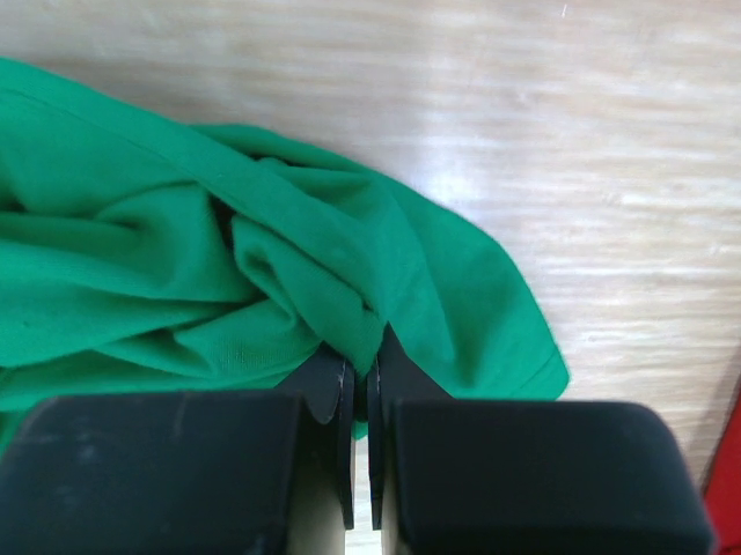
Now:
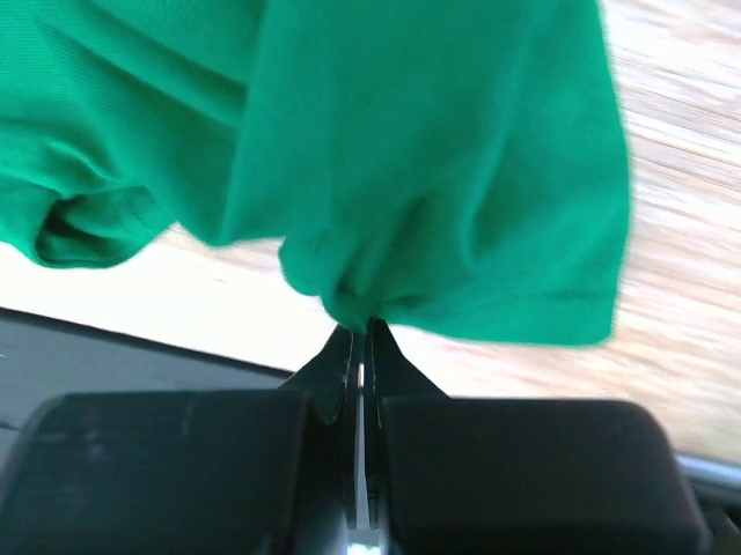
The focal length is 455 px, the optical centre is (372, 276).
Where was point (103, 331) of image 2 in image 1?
out of view
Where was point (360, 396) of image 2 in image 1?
on the gripper
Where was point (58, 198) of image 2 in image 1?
out of view
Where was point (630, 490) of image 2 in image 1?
on the gripper
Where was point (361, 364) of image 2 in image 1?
on the gripper
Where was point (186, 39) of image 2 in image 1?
out of view
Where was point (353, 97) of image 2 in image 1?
out of view
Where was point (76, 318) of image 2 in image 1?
out of view
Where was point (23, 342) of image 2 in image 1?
out of view
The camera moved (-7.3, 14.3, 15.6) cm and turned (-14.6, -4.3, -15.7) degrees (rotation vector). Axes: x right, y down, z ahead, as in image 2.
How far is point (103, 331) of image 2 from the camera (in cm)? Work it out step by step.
Match in image 1: out of view, so can't triangulate
Depth ≈ 17.1 cm
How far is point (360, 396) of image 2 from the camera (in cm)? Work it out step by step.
Match in image 1: it moves with the camera, so can't triangulate
Depth ≈ 9.0 cm
